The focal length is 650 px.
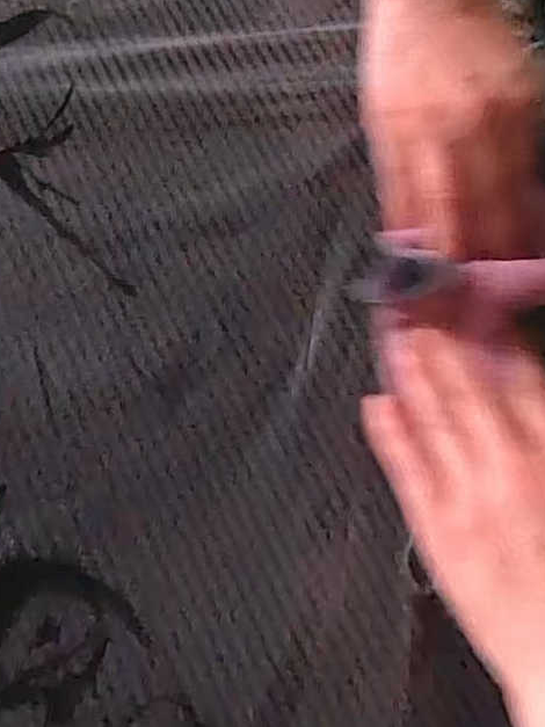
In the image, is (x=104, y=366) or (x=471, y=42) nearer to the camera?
(x=471, y=42)

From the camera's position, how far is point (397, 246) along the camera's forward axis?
332 mm

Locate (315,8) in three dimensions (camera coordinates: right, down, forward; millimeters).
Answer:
(27, -208, 347)

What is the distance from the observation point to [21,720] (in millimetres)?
323

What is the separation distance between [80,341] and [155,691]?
6.24 inches

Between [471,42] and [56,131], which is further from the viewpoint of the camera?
[56,131]

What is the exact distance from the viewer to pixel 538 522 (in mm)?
293

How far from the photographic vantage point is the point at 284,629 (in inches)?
13.35

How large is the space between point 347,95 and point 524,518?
0.221 m

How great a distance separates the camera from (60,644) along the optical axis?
324 mm

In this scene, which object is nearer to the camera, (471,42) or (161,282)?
(471,42)

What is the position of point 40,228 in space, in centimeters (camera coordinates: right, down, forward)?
(-12.4, -7.2, 32.5)

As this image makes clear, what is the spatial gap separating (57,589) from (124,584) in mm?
31

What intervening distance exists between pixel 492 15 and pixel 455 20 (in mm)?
17

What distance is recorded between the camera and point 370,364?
1.112ft

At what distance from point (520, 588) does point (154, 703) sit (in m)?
0.166

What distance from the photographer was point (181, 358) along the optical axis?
1.107 ft

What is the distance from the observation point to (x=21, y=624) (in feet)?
1.059

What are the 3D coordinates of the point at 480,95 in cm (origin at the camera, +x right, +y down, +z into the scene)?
(9.6, -12.5, 28.9)

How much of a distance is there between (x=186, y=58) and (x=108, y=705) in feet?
1.048

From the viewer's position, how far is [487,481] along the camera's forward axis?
11.98 inches
